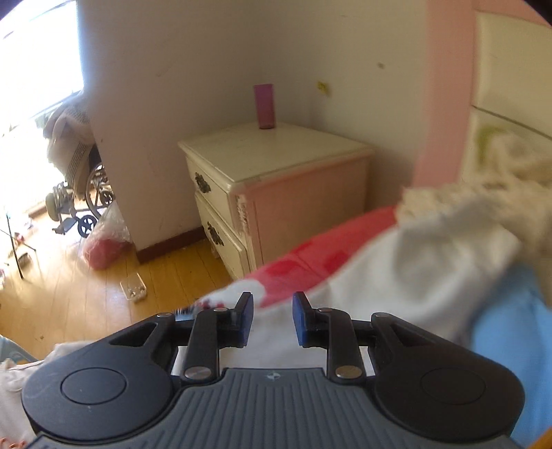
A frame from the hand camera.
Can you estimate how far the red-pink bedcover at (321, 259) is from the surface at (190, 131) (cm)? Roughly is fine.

93

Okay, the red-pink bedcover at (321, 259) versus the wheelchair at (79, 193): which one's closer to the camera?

red-pink bedcover

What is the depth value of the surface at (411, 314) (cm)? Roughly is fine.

20

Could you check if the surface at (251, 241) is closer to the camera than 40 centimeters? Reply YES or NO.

NO

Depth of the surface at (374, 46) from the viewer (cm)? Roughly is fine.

50

